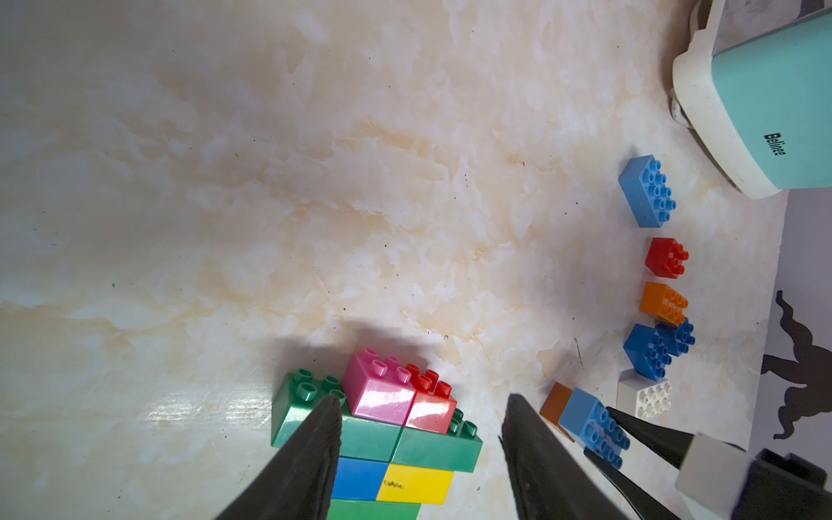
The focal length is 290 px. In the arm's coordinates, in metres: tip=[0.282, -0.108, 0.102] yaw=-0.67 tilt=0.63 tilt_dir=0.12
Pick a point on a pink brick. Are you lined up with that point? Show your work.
Pink brick: at (382, 391)
Spot straight below the gripper: (351, 333)
Gap right in the picture ~ 0.009 m
Gap up in the picture ~ -0.021 m
Picture right, in the arm's axes = (cos(yaw), sin(yaw)) = (cos(-0.67), sin(-0.67)) = (0.784, -0.621)
Picture up, in the arm's axes = (-sin(yaw), cos(yaw)) = (0.621, 0.784)
Move = gap right * picture right + gap up * picture up = 0.009 * (0.784, -0.621) + (-0.021) * (0.621, 0.784) = (-0.006, -0.022) m
Goal = tip + move = (0.282, -0.108) + (-0.006, -0.022) = (0.276, -0.130) m
Distance to move = sqrt((-0.006)**2 + (-0.022)**2) = 0.023 m
Lined up (within 0.02 m)? 0.023 >= 0.02, so no
